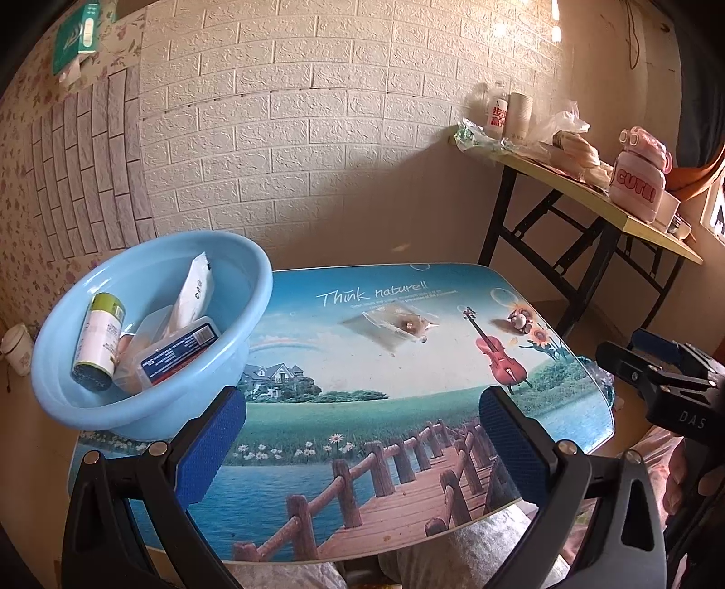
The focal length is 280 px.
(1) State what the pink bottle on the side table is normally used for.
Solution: Holding drinks
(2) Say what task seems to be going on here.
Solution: Someone seems to be using hand-held grippers to move small items between the table and the basin.
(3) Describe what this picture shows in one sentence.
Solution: A blue basin holding a few packaged items sits on a table printed with a nature scene, with black gripper jaws in the foreground and a cluttered side table against a pale brick-patterned wall.
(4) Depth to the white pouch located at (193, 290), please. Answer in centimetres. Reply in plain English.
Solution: 22.6 cm, roughly.
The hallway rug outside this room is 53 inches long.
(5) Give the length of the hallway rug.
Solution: The hallway rug is 53 inches long.
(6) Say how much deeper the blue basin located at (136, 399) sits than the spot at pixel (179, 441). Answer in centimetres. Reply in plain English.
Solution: Estimated 3.9 cm.
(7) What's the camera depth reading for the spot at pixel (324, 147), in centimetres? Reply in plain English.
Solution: The spot at pixel (324, 147) sits about 64.1 cm away.
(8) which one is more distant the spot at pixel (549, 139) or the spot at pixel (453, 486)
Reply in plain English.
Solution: The spot at pixel (549, 139) is further.
